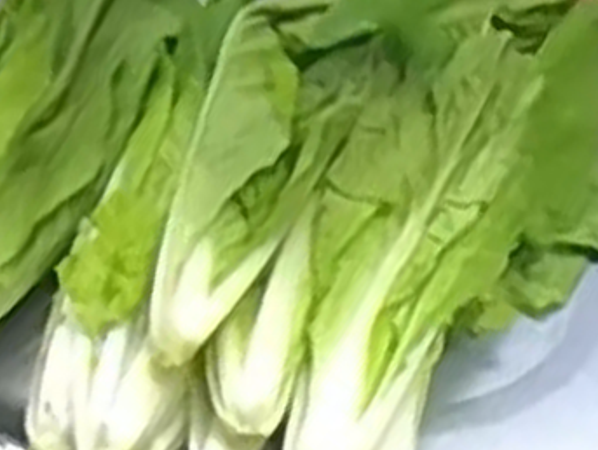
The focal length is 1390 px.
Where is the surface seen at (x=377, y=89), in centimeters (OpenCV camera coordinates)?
(2.7, -4.6, 47.3)

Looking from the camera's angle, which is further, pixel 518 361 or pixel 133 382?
pixel 518 361

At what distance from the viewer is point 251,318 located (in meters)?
0.42

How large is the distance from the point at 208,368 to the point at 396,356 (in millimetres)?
57

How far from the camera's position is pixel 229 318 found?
0.42m

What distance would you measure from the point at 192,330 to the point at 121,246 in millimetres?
37

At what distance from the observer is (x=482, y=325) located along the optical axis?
470mm

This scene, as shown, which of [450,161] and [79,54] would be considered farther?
[79,54]

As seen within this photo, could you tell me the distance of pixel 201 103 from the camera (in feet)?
1.46

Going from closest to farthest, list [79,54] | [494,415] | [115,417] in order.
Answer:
1. [115,417]
2. [494,415]
3. [79,54]

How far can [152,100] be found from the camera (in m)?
0.46

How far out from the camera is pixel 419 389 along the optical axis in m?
0.43

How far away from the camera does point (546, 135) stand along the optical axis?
473 mm

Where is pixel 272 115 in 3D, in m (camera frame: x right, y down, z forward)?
(-0.008, -0.033, 0.421)

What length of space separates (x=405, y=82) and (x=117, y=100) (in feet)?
0.33

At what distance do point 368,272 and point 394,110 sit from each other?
2.67 inches

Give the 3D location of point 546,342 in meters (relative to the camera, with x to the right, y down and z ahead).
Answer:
(0.083, 0.040, 0.470)

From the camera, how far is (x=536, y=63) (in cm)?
47.4

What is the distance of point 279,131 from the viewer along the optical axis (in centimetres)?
42.0

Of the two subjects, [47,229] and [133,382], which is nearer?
[133,382]

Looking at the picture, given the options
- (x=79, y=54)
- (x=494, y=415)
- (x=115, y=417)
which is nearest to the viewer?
(x=115, y=417)

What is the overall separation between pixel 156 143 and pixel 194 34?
45mm
